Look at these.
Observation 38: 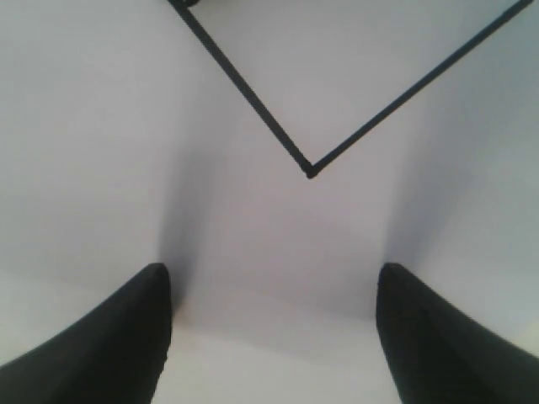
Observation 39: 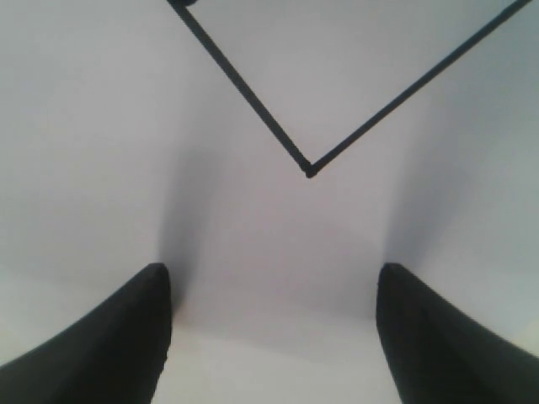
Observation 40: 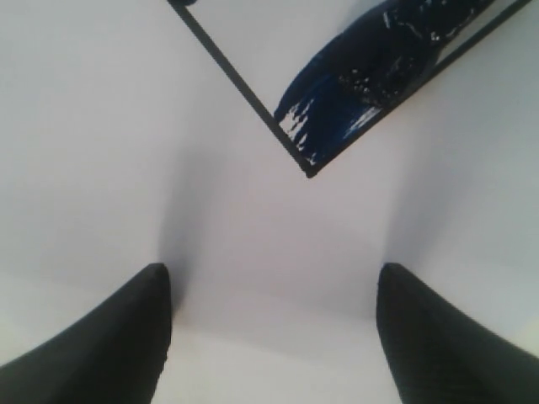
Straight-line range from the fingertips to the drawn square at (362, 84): 65 mm.
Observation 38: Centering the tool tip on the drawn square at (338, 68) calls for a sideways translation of 19 mm right.
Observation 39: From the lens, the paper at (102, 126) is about 129 mm away.
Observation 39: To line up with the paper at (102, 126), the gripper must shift left.
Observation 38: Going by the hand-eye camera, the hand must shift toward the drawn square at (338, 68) up.
